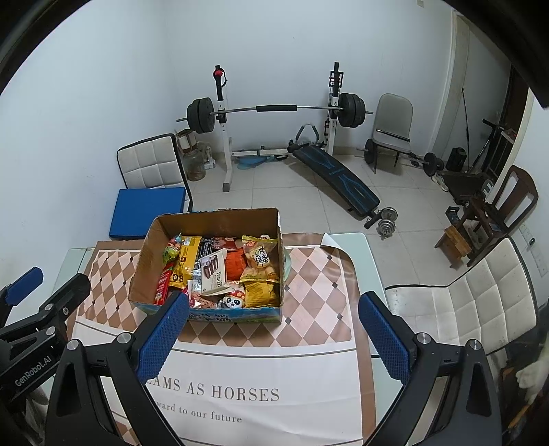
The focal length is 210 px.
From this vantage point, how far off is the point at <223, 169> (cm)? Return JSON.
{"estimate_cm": 213.0}
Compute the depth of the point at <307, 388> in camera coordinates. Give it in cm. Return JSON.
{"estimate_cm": 34.7}
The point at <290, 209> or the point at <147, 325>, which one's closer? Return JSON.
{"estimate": "point at <147, 325>"}
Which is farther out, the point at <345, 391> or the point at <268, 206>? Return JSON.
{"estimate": "point at <268, 206>"}
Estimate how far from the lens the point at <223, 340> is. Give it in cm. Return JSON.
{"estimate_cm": 42.3}
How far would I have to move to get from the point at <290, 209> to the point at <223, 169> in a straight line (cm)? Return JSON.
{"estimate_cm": 92.4}
